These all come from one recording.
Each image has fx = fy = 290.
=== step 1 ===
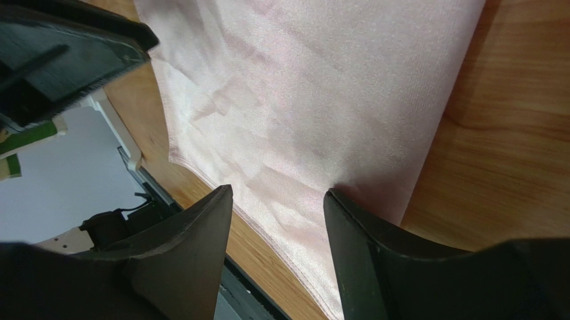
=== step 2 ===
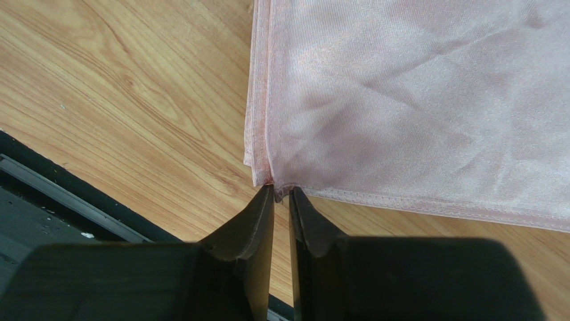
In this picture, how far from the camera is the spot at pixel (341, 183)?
around 15.2cm
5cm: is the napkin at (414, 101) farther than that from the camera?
yes
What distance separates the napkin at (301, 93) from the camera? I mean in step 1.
around 13.8cm
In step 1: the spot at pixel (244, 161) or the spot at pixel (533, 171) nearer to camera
the spot at pixel (533, 171)
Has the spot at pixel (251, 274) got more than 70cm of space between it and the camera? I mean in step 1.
no
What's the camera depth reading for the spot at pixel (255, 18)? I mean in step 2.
around 11.7cm
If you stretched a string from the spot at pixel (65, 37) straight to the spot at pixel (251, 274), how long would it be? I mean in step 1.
around 28.5cm
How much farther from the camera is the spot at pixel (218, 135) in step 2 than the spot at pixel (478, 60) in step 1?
6.6cm
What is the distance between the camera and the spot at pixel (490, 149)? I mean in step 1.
around 8.6cm
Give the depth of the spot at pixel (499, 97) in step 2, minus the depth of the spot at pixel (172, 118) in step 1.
-16.7cm
